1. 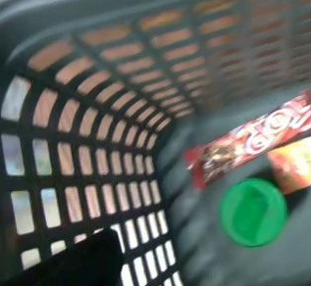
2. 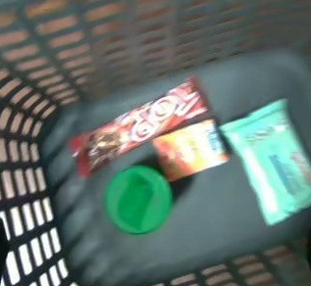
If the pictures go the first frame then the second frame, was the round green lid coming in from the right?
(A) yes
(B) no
(A) yes
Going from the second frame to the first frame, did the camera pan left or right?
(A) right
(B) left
(B) left
